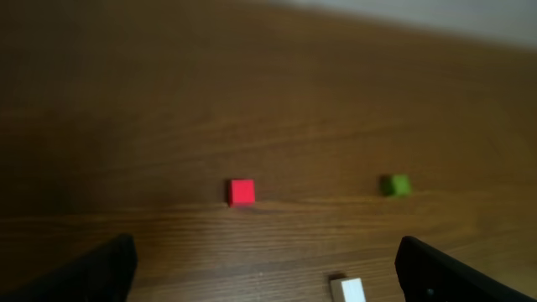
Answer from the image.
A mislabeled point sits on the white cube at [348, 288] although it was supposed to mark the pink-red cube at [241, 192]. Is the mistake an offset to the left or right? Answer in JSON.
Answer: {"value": "right"}
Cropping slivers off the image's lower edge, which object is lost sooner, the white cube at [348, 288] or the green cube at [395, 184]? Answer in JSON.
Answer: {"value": "the white cube"}
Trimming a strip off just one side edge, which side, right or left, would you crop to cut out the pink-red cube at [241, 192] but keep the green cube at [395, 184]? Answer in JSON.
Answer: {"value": "left"}
